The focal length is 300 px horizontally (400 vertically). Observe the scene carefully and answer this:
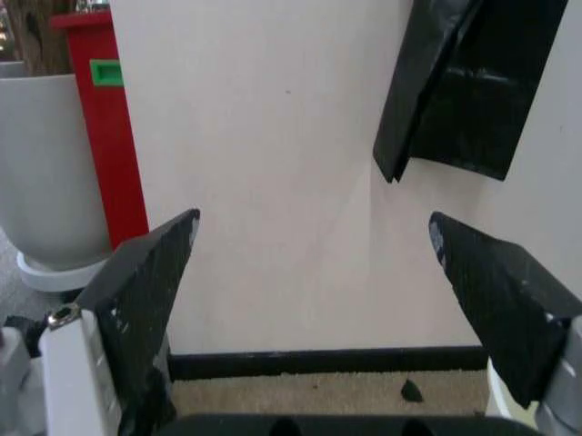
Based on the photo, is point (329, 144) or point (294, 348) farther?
point (294, 348)

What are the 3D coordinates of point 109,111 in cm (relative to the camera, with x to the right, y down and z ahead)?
(-39.3, -17.7, 63.8)

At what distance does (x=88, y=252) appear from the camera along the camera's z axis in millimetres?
837

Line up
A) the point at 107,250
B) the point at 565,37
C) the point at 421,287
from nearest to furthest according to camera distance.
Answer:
1. the point at 565,37
2. the point at 421,287
3. the point at 107,250

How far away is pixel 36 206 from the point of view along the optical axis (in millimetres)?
735

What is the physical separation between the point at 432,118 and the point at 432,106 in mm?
14

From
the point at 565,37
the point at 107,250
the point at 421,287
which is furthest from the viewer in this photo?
the point at 107,250

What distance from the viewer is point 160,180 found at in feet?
1.81

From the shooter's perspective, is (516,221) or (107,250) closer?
(516,221)

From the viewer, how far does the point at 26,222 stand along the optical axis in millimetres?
754

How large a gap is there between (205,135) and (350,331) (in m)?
0.45

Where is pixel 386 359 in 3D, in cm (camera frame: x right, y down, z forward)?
(22.8, 24.7, 68.3)

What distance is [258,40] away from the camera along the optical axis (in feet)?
1.53

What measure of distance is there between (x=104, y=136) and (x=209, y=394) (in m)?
0.50

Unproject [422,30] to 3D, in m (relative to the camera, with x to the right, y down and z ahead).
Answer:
(0.200, -0.211, 0.435)

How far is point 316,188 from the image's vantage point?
556mm

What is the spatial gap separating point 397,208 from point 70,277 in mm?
901

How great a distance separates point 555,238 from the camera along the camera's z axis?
0.59 metres

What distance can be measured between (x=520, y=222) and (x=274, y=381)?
1.909 ft

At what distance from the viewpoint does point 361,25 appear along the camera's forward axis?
46.1cm

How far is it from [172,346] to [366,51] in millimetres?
622

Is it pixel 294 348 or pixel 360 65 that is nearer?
pixel 360 65

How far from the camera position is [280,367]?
0.69 m
